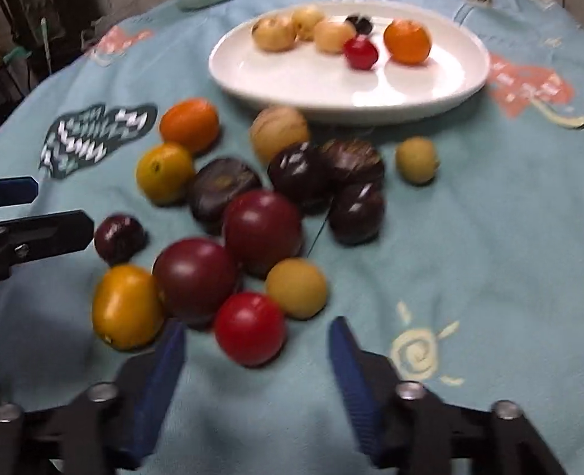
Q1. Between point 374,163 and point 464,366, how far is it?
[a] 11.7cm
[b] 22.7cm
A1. [a] 11.7cm

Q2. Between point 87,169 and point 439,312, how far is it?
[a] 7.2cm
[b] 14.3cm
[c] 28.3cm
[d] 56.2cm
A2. [c] 28.3cm

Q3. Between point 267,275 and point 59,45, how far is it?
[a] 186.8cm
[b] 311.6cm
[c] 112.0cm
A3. [a] 186.8cm

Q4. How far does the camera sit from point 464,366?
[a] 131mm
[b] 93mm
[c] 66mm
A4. [a] 131mm

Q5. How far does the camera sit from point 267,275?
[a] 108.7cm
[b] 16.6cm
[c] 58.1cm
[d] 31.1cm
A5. [b] 16.6cm

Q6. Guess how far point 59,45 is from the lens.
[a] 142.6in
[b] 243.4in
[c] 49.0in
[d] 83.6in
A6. [c] 49.0in

